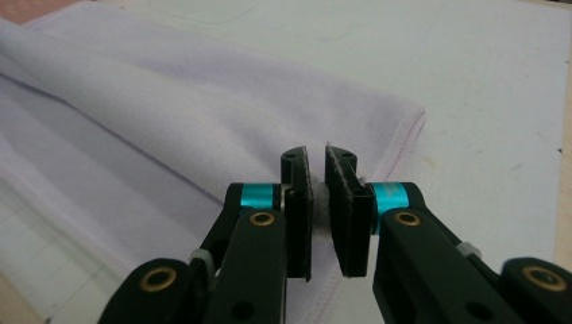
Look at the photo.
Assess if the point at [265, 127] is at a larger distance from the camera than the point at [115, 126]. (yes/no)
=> No.
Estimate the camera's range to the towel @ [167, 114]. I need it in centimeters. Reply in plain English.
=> 17.4 cm from the camera.
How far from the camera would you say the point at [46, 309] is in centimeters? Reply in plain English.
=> Around 14.2 cm.
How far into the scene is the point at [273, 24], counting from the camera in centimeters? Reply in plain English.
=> The point at [273, 24] sits about 33.3 cm away.
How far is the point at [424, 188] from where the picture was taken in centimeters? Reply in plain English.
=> Around 18.0 cm.
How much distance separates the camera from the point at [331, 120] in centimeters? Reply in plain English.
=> 19.6 cm.
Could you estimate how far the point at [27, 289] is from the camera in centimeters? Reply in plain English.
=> It's roughly 14.9 cm from the lens.
